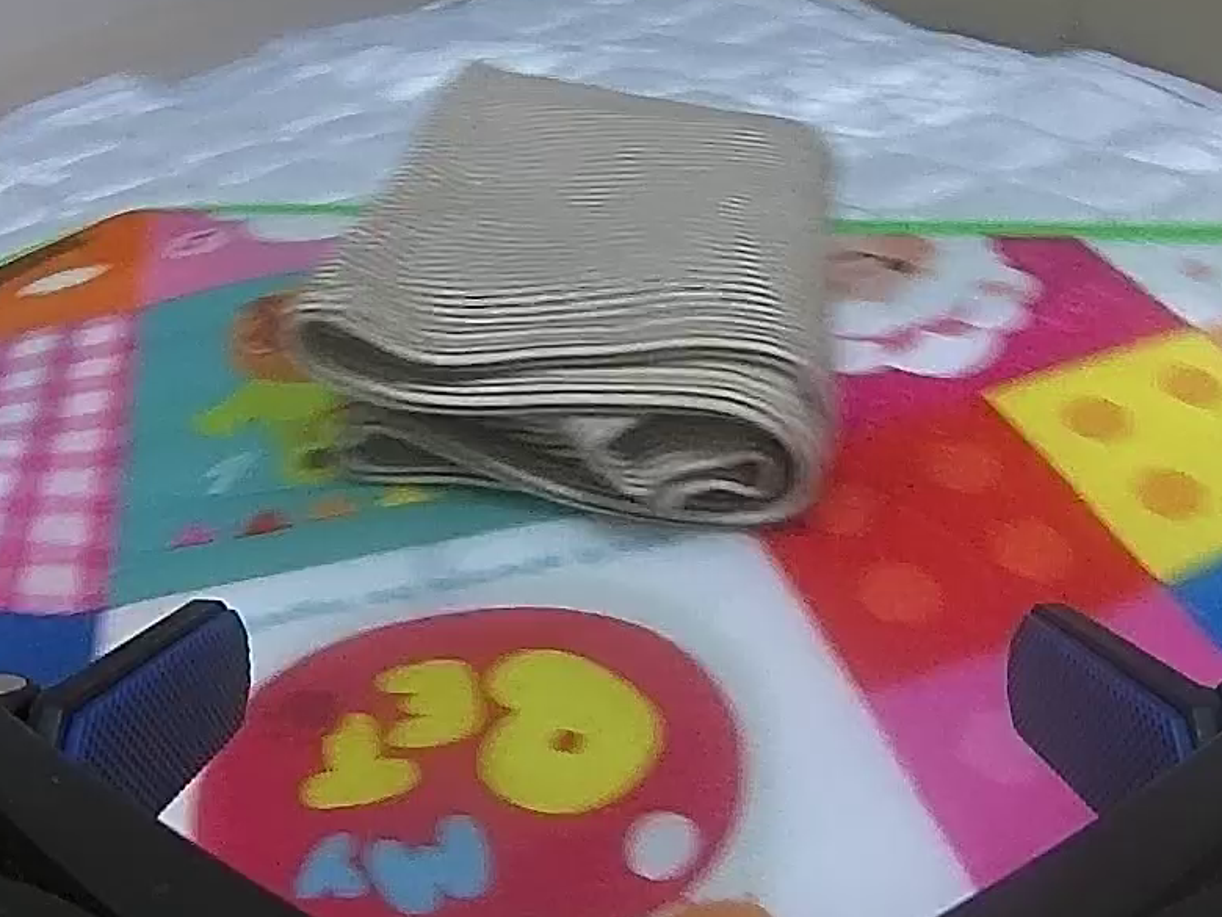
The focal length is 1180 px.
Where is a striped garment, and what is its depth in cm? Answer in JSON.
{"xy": [578, 303], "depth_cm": 33.8}
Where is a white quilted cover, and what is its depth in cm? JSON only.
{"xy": [943, 126], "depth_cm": 58.9}
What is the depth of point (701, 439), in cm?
31.7
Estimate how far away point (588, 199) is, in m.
0.387
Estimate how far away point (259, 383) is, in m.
0.413
